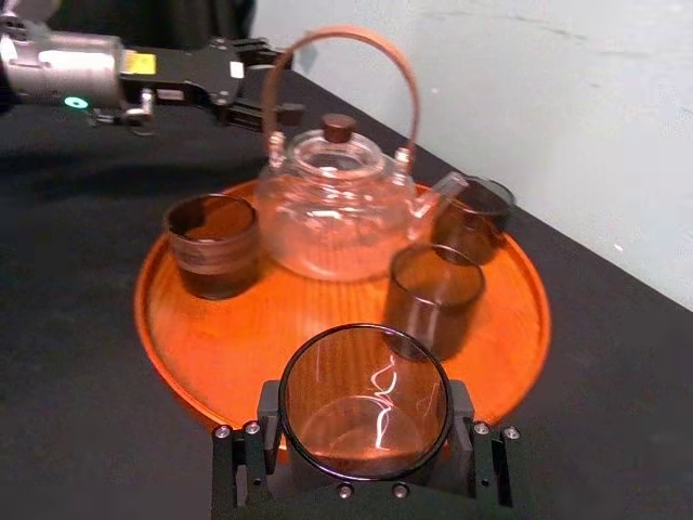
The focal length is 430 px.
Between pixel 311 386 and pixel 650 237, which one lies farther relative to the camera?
pixel 650 237

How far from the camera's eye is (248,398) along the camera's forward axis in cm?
27.3

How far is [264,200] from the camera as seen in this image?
351mm

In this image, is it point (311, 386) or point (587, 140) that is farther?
point (587, 140)

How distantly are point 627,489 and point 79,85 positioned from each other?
0.468 m

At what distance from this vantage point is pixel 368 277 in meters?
0.358

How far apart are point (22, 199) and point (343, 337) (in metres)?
0.429

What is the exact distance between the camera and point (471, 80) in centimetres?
51.8

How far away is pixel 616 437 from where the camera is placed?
271mm

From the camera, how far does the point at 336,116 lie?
338 millimetres

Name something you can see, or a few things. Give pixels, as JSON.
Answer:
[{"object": "smoky brown glass", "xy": [365, 402]}]

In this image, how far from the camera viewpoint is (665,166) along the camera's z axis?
369mm

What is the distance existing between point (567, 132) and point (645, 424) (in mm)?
289

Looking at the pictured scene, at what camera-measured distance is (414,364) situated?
0.188 metres

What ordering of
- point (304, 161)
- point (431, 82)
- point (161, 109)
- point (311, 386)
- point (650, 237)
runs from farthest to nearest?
1. point (161, 109)
2. point (431, 82)
3. point (650, 237)
4. point (304, 161)
5. point (311, 386)

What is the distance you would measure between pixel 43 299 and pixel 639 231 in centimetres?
52.4

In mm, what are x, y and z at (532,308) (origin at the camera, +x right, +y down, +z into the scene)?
(153, 35, 354)

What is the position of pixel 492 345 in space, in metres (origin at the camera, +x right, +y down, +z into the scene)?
(0.108, 0.059, 0.321)
